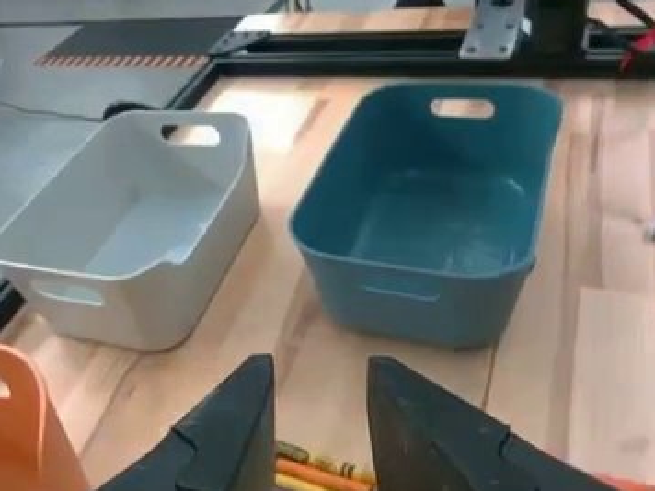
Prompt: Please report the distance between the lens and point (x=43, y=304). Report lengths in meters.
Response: Maybe 0.398 meters.

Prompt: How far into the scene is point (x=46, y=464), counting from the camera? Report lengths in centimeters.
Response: Approximately 23.2 centimeters.

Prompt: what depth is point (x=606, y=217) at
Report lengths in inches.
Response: Approximately 18.0 inches.

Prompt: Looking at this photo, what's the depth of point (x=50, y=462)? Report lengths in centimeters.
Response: Point (x=50, y=462) sits about 23.5 centimeters away.

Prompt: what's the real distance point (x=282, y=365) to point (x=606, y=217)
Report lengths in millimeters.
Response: Straight line: 262 millimeters.

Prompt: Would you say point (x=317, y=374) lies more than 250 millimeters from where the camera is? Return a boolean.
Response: true

